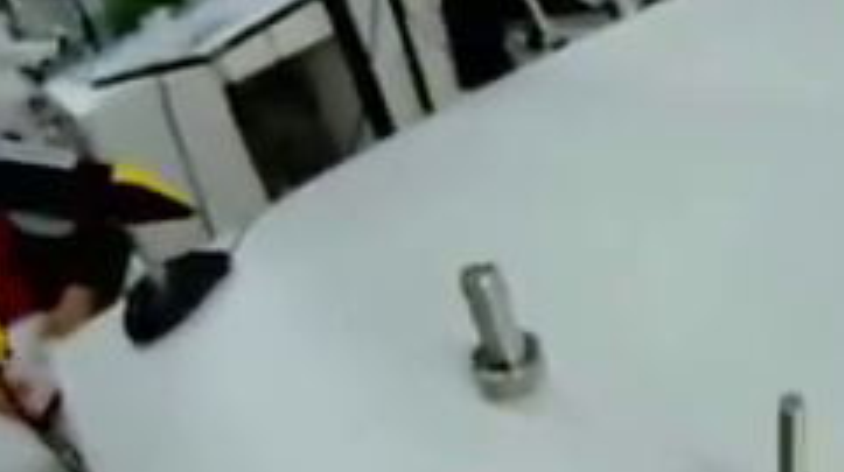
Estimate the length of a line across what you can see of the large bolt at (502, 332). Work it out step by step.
Physical size ≈ 6.4 cm
Endpoints: (494, 268), (511, 397)
Size in the image = √((511 − 494)² + (397 − 268)²) = 130 px
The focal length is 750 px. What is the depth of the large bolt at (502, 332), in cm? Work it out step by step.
Distance = focal length × physical size / size in the image = 750 × 6.4 / 130 = 36.9 cm
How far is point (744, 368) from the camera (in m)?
0.331
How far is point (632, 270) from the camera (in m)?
0.423
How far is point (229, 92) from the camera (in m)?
2.023
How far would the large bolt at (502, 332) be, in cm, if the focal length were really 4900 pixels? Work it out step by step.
Distance = focal length × physical size / size in the image = 4900 × 6.4 / 130 = 241.2 cm
